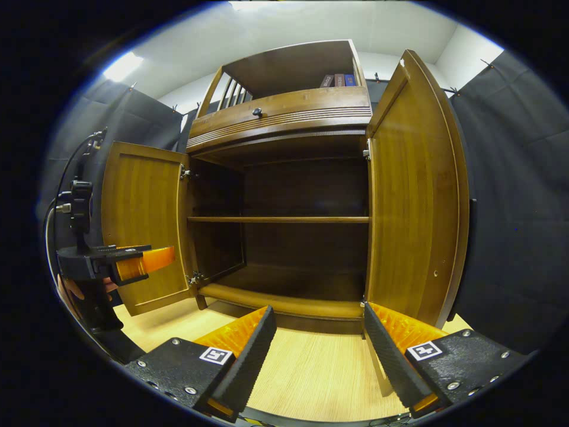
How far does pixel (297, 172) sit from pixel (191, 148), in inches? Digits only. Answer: 18.1
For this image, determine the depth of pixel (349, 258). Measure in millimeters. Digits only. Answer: 753
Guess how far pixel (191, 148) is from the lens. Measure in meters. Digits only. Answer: 0.560
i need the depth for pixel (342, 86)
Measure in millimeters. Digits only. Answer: 580
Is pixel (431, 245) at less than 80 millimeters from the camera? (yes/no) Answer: no
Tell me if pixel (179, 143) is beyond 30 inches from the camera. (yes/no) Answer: yes
